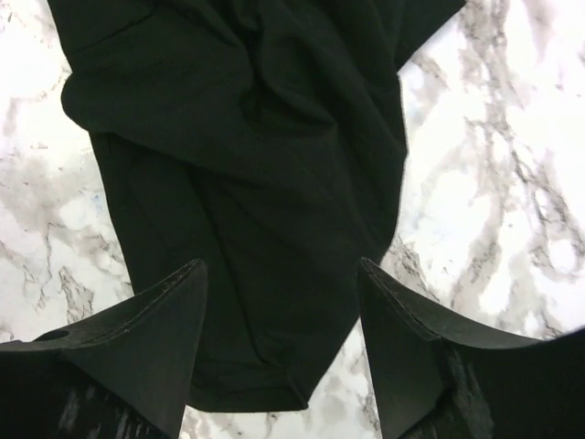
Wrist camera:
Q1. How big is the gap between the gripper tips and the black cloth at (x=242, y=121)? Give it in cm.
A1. About 8.9 centimeters.

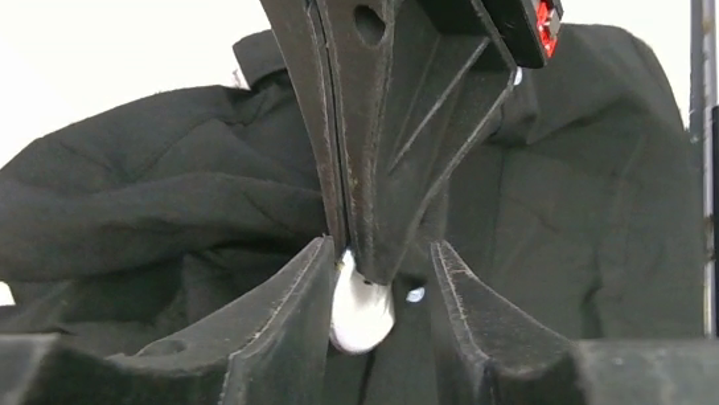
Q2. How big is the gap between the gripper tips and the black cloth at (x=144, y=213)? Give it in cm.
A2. About 9.5 centimeters.

